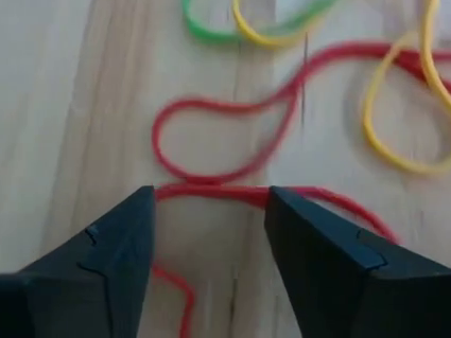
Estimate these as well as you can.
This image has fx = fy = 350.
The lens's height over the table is 103mm.
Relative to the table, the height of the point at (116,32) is 0mm.
